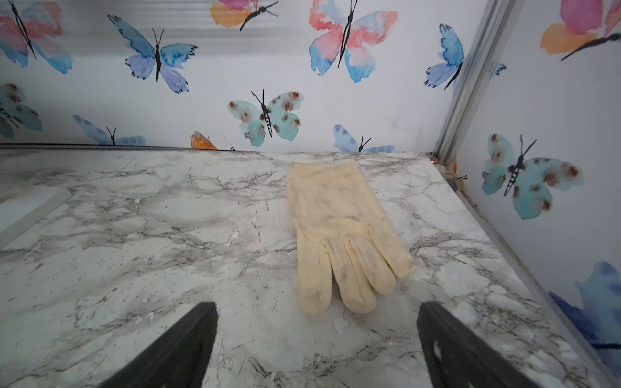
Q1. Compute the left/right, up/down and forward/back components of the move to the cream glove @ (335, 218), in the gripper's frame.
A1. right: 3.0 centimetres; down: 7.4 centimetres; forward: 18.8 centimetres

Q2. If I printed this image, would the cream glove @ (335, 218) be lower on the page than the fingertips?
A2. nope

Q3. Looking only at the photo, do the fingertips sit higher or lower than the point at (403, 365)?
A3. higher

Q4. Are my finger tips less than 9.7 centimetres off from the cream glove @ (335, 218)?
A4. nope

